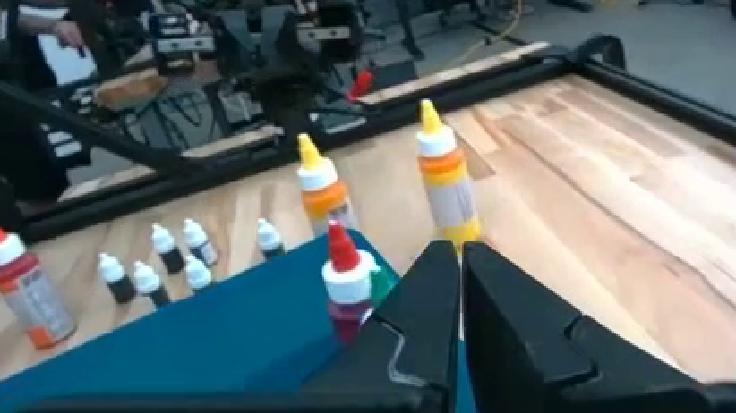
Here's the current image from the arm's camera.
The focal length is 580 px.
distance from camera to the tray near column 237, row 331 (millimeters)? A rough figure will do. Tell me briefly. Its depth is about 393 mm.
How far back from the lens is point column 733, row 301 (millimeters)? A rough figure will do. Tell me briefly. I'd say 327 mm.
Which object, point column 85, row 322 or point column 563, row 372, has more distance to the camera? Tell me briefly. Point column 85, row 322 is farther.
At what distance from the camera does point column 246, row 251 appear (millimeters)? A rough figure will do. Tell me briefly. I'd say 560 mm.
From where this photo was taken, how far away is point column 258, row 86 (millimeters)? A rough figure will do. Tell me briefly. The depth is 533 mm.
